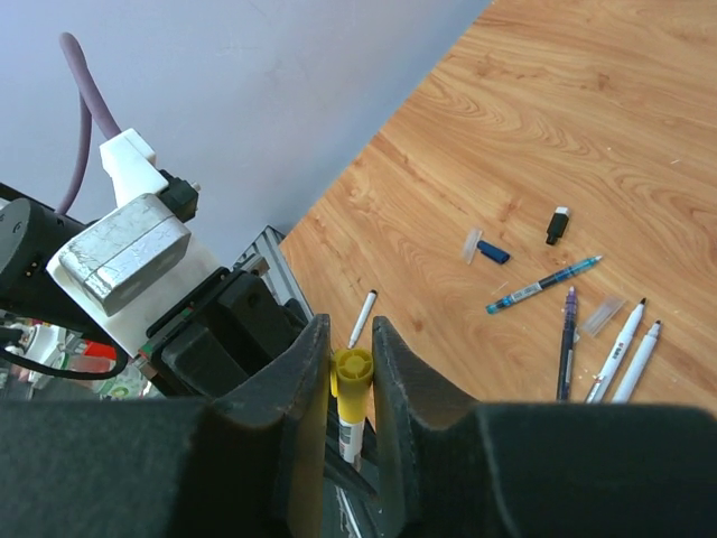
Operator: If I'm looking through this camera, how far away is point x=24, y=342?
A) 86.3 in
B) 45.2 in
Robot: B)
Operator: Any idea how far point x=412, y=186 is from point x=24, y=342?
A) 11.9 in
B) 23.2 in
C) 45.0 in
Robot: C)
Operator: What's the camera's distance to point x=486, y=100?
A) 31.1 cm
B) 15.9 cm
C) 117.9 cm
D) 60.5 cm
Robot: D)
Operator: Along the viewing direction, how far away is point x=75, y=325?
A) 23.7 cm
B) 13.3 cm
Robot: A)
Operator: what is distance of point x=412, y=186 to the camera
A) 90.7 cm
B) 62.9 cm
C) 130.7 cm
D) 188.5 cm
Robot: B)
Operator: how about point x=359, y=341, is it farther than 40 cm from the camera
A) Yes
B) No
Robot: A)
